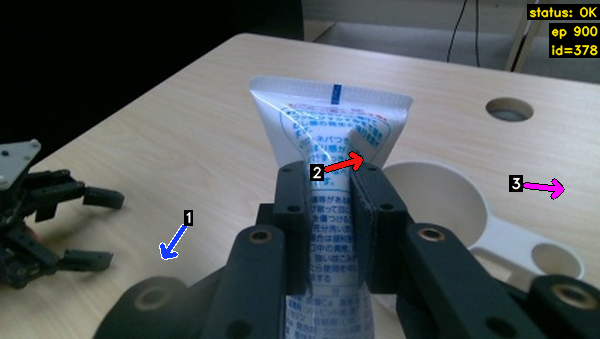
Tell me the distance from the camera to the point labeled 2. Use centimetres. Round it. Estimated at 11 centimetres.
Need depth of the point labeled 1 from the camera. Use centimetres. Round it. Its depth is about 31 centimetres.
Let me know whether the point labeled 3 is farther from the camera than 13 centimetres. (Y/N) Y.
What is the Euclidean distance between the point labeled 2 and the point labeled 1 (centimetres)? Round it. roughly 27 centimetres
